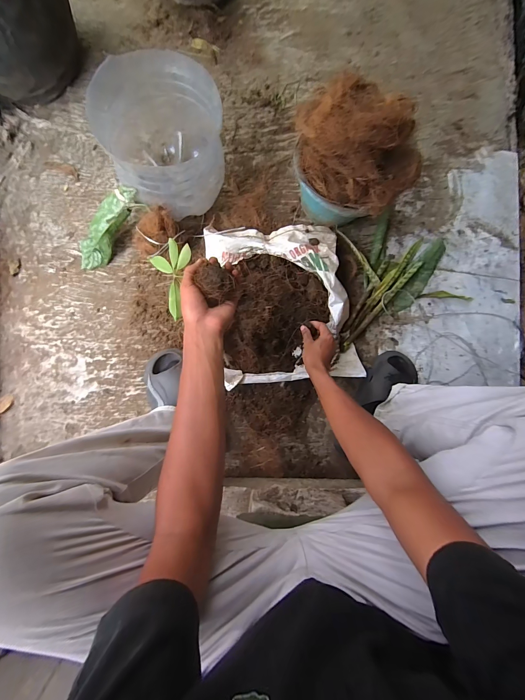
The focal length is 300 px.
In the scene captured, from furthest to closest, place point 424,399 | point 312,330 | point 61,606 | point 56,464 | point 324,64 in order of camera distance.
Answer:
point 324,64 → point 312,330 → point 424,399 → point 56,464 → point 61,606

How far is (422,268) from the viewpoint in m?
0.793

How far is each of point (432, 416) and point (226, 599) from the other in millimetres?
406

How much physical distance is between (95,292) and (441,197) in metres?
0.981

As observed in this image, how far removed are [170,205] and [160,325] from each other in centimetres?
28.4

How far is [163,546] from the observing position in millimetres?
330

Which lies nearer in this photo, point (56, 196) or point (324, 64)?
point (56, 196)

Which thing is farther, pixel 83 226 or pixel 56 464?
pixel 83 226

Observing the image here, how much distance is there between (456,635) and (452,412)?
0.298 metres

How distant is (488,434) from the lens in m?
0.387

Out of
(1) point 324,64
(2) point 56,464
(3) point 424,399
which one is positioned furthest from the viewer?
(1) point 324,64

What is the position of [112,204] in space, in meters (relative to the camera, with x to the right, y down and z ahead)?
(-0.340, -0.329, 0.650)

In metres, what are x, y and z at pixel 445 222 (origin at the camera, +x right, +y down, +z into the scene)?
(0.512, -0.360, 0.835)

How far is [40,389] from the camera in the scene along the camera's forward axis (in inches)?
27.99

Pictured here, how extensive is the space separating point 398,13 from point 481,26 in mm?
269

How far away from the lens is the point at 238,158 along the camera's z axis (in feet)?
2.609

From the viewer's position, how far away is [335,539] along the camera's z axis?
0.453 m

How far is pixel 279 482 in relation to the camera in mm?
707

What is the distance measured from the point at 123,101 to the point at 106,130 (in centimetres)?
7.6

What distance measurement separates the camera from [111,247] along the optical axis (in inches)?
28.56

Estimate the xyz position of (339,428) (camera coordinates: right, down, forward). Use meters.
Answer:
(0.128, 0.129, 0.511)

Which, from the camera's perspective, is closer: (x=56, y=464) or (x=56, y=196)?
(x=56, y=464)

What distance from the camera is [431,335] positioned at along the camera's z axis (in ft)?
2.620
